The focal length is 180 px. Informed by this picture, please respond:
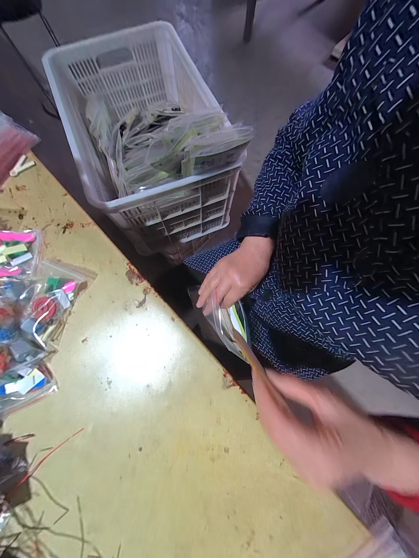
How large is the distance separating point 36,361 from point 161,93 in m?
1.00

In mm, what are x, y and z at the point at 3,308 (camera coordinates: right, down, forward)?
(-289, 42, 253)

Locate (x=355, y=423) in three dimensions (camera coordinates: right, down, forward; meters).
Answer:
(0.133, 0.131, 0.163)

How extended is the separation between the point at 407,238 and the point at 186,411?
30.3cm

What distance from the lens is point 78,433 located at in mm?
241

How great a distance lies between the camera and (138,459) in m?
0.24

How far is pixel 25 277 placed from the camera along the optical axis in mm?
278

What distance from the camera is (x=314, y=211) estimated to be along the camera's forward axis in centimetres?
20.4

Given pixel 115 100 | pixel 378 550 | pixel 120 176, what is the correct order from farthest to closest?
pixel 115 100 → pixel 120 176 → pixel 378 550

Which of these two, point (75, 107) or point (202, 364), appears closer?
point (202, 364)

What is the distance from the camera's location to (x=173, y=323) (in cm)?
27.4

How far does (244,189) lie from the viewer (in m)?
1.28

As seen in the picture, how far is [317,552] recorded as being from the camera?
0.710 feet

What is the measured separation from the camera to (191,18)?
5.163ft

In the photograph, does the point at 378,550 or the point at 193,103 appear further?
the point at 193,103

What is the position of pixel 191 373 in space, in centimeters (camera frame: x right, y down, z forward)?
(-2.6, 13.7, 26.1)

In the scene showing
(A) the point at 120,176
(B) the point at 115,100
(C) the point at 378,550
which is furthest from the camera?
(B) the point at 115,100

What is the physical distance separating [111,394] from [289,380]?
0.773 feet

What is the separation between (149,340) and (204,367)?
90 mm

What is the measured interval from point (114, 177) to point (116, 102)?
411mm

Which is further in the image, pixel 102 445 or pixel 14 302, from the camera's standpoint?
pixel 14 302

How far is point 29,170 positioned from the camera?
32.6 centimetres

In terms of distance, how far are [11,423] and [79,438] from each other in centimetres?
9.3
